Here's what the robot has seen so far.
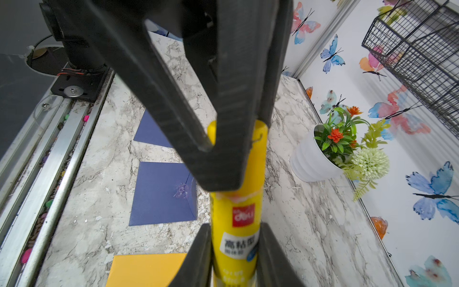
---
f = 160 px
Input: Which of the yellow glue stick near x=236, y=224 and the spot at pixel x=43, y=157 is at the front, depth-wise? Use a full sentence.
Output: Weighing the yellow glue stick near x=236, y=224 against the spot at pixel x=43, y=157 for camera distance, the nearer is the yellow glue stick near x=236, y=224.
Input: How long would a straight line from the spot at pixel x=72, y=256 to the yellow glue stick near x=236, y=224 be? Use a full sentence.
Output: The segment joining the spot at pixel x=72, y=256 and the yellow glue stick near x=236, y=224 has a length of 295mm.
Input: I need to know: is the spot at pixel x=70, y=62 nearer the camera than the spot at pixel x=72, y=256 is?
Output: no
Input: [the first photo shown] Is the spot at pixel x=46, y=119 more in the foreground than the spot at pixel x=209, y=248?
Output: no
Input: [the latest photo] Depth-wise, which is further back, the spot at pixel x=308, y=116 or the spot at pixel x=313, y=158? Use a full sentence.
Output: Of the two, the spot at pixel x=308, y=116 and the spot at pixel x=313, y=158, the farther is the spot at pixel x=308, y=116.
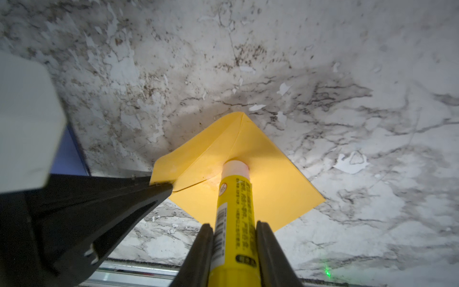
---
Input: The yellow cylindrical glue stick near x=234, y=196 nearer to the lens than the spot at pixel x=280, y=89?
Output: yes
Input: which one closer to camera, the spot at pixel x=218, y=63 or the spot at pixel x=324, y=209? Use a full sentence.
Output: Looking at the spot at pixel x=218, y=63 and the spot at pixel x=324, y=209, the camera sits closer to the spot at pixel x=218, y=63.
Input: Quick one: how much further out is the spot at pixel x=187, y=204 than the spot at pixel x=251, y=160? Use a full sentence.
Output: Subtracting the depth of the spot at pixel x=251, y=160 from that of the spot at pixel x=187, y=204 gives 23mm.
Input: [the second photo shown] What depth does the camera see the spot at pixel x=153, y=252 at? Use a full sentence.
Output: The spot at pixel x=153, y=252 appears at a camera distance of 199mm.
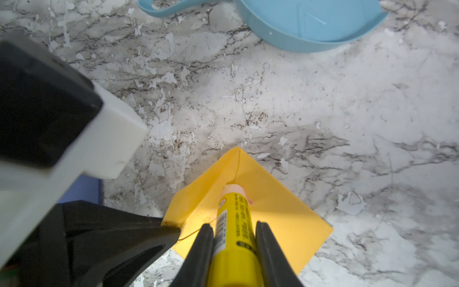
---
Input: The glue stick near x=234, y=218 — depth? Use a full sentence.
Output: Measured from the camera, the glue stick near x=234, y=218 is 82mm away.
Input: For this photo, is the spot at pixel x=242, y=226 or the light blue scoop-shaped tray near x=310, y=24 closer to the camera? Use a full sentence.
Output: Of the spot at pixel x=242, y=226 and the light blue scoop-shaped tray near x=310, y=24, the lower depth value goes to the spot at pixel x=242, y=226.
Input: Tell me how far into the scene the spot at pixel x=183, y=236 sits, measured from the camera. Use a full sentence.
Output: The spot at pixel x=183, y=236 has a depth from the camera of 140mm.
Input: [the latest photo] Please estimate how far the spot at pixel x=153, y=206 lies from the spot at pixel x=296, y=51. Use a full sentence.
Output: A string stretched from the spot at pixel x=153, y=206 to the spot at pixel x=296, y=51 would measure 190mm.
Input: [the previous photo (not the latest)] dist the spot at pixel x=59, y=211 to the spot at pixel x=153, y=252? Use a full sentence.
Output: As the crow flies, the spot at pixel x=59, y=211 to the spot at pixel x=153, y=252 is 153mm.
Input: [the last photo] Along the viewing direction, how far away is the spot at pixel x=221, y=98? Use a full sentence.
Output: Measured from the camera, the spot at pixel x=221, y=98 is 153mm away.
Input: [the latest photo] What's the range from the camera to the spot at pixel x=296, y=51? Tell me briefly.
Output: The scene depth at the spot at pixel x=296, y=51 is 145mm.
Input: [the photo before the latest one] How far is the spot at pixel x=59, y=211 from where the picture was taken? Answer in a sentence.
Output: The distance from the camera to the spot at pixel x=59, y=211 comes out to 80mm.
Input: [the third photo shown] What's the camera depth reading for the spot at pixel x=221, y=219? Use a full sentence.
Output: The spot at pixel x=221, y=219 lies at roughly 85mm from the camera.
